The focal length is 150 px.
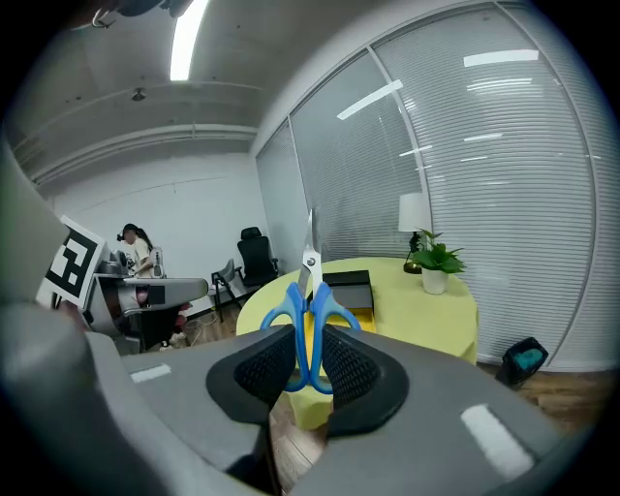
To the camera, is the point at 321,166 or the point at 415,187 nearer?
the point at 415,187

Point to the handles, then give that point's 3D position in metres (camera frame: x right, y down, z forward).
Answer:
[323,308], at (0.010, 0.045, 0.107)

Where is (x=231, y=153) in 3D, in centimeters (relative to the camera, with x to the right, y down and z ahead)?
(-137.5, -167.2, 210.5)

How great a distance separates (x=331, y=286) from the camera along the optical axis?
1.766 feet

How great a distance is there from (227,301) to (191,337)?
821 mm

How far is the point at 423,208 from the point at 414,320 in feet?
1.625

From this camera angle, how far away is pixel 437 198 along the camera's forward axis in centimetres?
65.6

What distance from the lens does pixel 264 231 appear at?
2507mm

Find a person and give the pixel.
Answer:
(137, 251)

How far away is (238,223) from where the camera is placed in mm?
2258

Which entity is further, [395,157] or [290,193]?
[290,193]

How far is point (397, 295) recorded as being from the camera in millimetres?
480

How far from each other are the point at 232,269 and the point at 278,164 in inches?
61.53

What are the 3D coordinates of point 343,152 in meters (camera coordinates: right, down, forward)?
(0.269, -0.780, 1.039)

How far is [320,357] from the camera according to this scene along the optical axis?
9.5cm

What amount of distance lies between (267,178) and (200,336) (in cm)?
236.5

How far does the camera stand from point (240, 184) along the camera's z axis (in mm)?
2237

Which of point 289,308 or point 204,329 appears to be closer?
point 289,308

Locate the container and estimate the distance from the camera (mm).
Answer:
(351,284), 515 mm

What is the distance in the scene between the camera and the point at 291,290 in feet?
0.369
